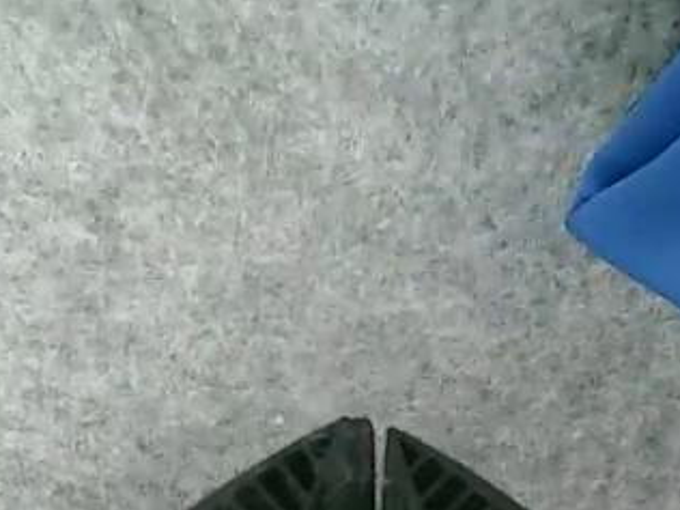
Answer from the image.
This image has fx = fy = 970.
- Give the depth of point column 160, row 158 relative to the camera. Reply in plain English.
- The depth at point column 160, row 158 is 8.3 in.
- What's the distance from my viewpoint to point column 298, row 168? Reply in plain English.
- As far as I can tell, point column 298, row 168 is 8.2 in from the camera.
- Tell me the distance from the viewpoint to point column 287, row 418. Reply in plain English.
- Seen from the camera, point column 287, row 418 lies at a depth of 9.1 in.
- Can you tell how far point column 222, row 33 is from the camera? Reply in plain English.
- Along the camera's viewing axis, point column 222, row 33 is 7.8 in out.
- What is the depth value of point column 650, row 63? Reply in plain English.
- The camera is separated from point column 650, row 63 by 7.4 in.
